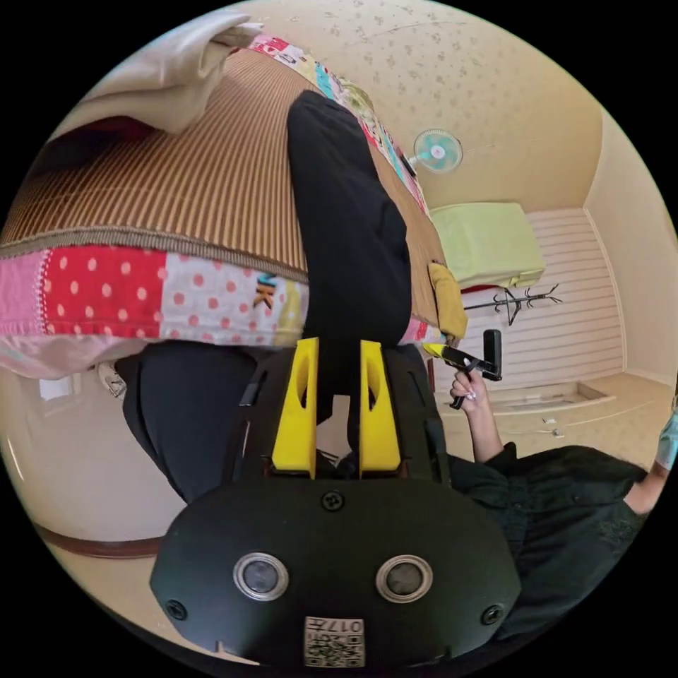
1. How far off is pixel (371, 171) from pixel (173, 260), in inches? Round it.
23
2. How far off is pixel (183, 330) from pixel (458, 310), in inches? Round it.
41
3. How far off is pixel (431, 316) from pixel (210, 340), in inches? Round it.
30
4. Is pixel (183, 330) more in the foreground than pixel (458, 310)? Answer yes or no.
Yes
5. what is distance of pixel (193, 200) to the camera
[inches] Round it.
5
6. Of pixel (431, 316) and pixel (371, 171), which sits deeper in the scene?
pixel (431, 316)
